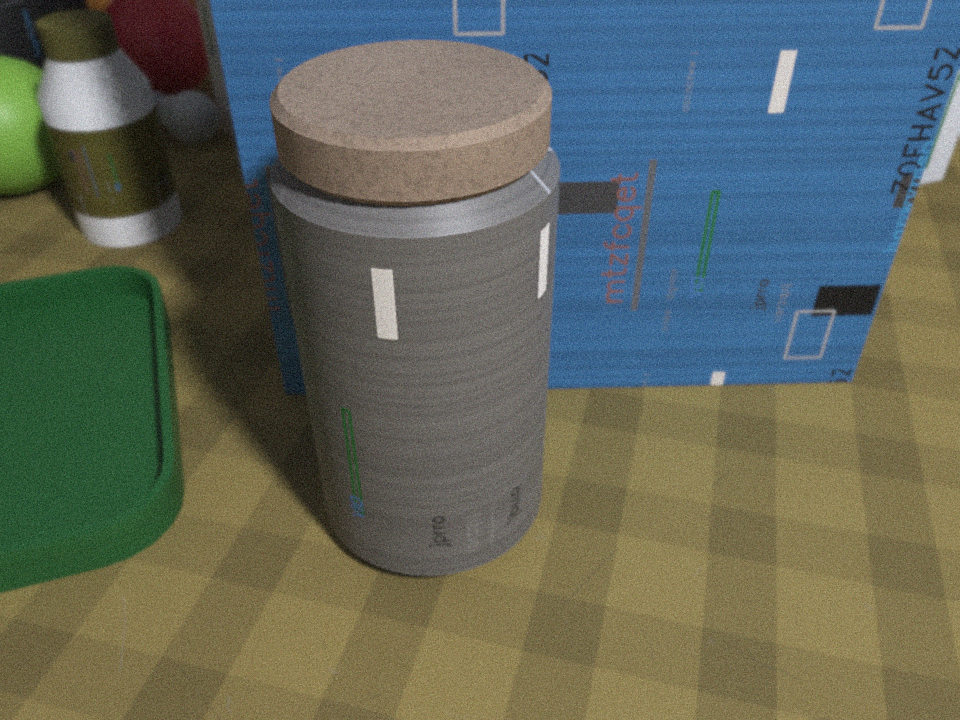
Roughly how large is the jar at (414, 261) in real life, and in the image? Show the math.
True span ≈ 14.4 cm
Edge pixels: (414, 40), (414, 574)
Apparent span = 574 − 40 = 534 px
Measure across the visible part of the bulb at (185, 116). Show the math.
True span ≈ 2.8 cm
Edge pixels: (185, 91), (187, 142)
Apparent span = √((187 − 185)² + (142 − 91)²) = 51 px
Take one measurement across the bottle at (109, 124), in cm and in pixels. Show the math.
True span ≈ 4.7 cm
Edge pixels: (52, 144), (155, 109)
Apparent span = √((155 − 52)² + (144 − 109)²) = 109 px
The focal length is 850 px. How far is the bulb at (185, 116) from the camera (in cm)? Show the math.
Depth = focal length × true span ÷ apparent span = 850 × 2.8 ÷ 51 = 46.7 cm
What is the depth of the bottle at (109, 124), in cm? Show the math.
Depth = focal length × true span ÷ apparent span = 850 × 4.7 ÷ 109 = 36.7 cm
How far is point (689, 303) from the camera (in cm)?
29.8
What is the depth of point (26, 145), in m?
0.414
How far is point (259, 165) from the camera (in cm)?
26.1
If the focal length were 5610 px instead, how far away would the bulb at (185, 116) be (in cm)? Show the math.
Depth = focal length × true span ÷ apparent span = 5610 × 2.8 ÷ 51 = 308.0 cm
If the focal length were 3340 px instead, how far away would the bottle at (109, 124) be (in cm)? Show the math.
Depth = focal length × true span ÷ apparent span = 3340 × 4.7 ÷ 109 = 144.0 cm
